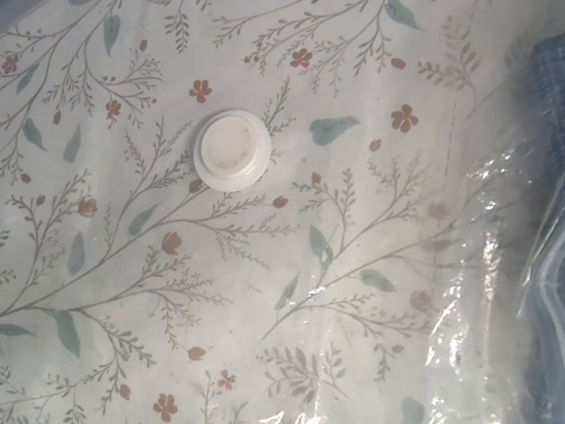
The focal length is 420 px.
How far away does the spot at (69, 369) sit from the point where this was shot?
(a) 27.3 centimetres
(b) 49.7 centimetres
a
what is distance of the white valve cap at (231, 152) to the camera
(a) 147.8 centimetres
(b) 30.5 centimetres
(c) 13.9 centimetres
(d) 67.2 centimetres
b
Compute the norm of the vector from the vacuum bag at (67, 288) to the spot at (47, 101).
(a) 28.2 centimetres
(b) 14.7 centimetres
b
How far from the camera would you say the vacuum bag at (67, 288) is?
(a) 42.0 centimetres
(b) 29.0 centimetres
b
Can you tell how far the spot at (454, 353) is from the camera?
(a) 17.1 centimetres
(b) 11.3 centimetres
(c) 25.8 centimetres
c
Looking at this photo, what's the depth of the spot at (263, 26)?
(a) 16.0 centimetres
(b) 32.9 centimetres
b
